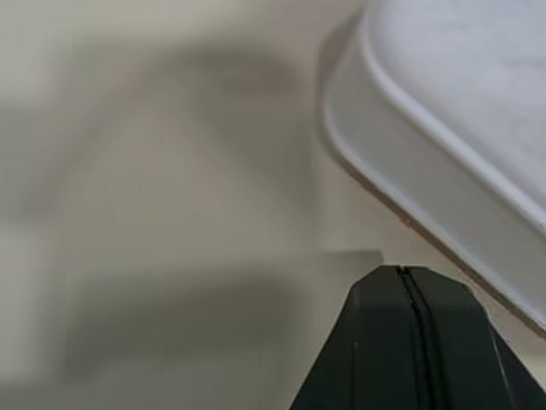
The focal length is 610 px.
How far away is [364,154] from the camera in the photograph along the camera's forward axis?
10.8cm

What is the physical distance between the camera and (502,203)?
3.51 inches

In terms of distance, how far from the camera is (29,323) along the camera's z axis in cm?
9.9

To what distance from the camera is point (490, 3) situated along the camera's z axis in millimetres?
97

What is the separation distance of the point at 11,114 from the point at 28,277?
0.030 metres

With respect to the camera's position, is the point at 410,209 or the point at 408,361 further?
the point at 410,209

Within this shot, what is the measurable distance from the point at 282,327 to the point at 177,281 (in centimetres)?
1.9

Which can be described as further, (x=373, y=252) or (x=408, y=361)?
(x=373, y=252)

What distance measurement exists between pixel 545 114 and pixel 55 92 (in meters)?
0.084

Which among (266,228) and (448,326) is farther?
(266,228)

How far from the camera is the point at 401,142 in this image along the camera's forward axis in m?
0.097

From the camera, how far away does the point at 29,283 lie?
102mm

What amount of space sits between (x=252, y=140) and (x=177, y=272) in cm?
2.8

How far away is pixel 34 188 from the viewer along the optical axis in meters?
0.108

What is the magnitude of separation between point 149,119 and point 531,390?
3.16 inches

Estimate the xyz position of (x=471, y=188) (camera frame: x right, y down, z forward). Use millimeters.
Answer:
(31, -3, 92)

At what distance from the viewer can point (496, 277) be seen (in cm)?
10.5

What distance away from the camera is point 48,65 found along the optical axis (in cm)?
11.6

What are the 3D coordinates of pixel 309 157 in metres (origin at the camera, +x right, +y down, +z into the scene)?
(0.007, -0.009, 0.115)

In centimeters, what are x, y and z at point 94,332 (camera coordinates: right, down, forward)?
(-2.8, 2.0, 9.9)
